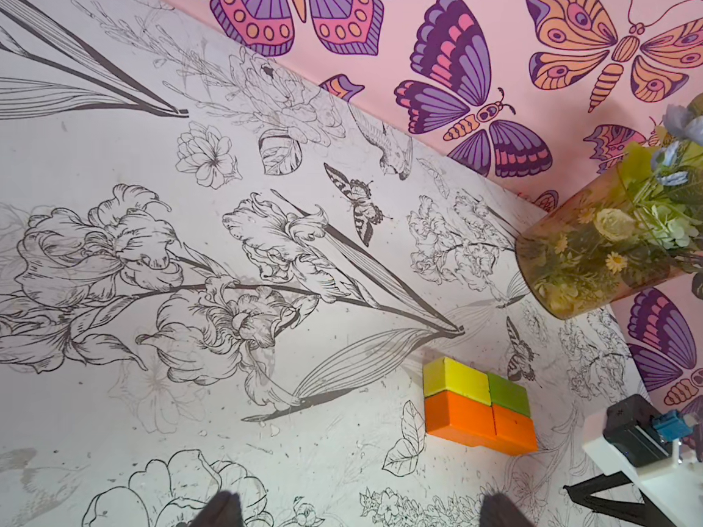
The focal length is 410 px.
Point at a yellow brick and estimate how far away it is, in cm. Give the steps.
Location: (454, 377)
Endpoints: (422, 375), (490, 384)
Size in pixels = sqrt((490 - 422)^2 + (384 - 375)^2) = 69 px
Physical size ≈ 6.8 cm
Depth = focal length * physical size / size in pixels = 410 * 6.8 / 69 = 40.4 cm
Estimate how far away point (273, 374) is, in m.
0.299
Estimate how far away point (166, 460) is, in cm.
23.6
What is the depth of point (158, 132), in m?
0.331
